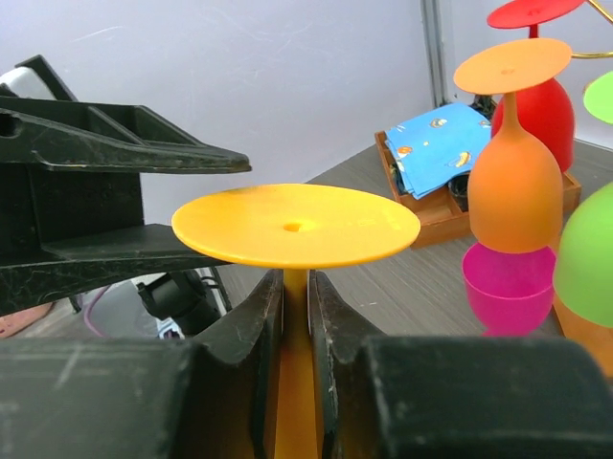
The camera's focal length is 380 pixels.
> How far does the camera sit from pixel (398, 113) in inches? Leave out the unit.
38.2
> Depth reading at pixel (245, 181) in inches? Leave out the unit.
35.1
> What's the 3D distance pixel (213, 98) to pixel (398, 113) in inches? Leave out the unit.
18.8
